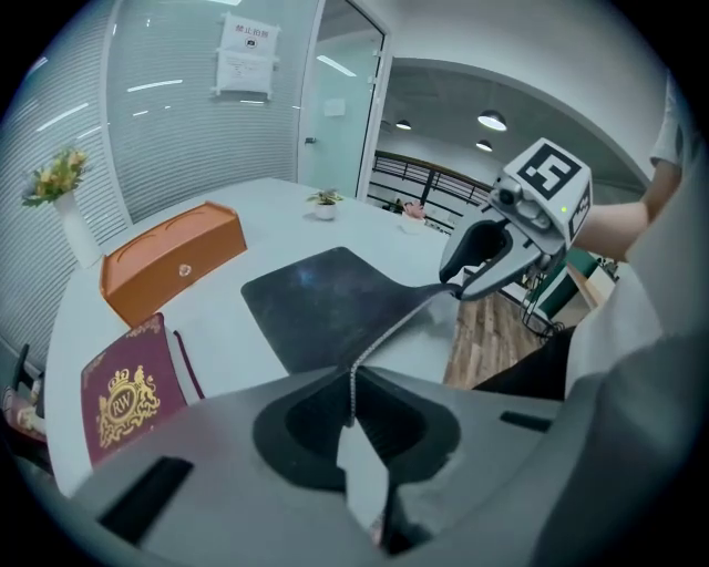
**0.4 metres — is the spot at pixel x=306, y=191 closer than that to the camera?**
no

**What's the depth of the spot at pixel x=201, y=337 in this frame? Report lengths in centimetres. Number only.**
15.7

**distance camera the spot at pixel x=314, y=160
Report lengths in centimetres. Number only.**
192.6

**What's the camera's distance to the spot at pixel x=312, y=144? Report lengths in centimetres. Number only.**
179.5

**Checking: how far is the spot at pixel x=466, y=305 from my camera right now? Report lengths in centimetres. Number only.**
141.2

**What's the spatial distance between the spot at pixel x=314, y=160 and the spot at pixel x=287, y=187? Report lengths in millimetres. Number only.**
1806

